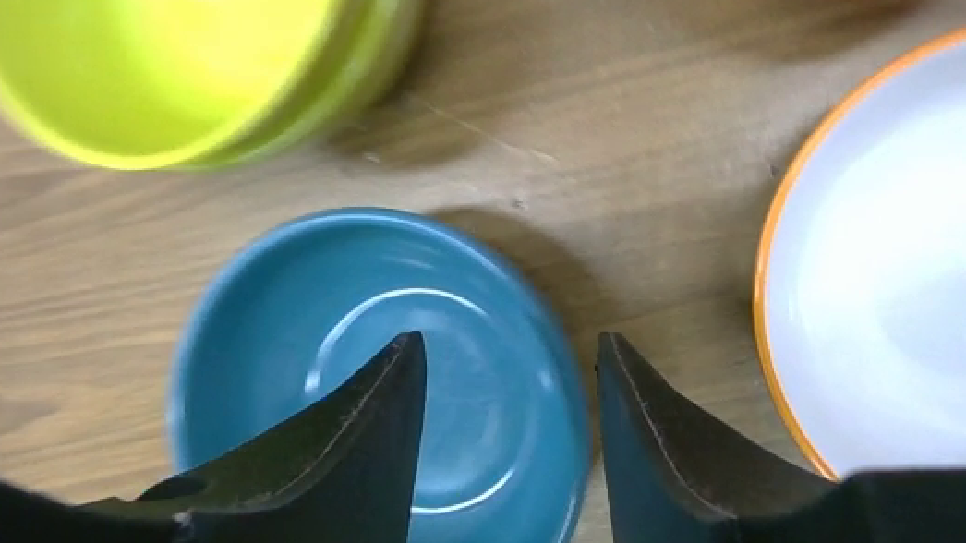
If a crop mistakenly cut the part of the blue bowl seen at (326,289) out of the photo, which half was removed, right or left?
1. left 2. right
1
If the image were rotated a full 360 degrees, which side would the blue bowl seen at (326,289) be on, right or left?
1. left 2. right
1
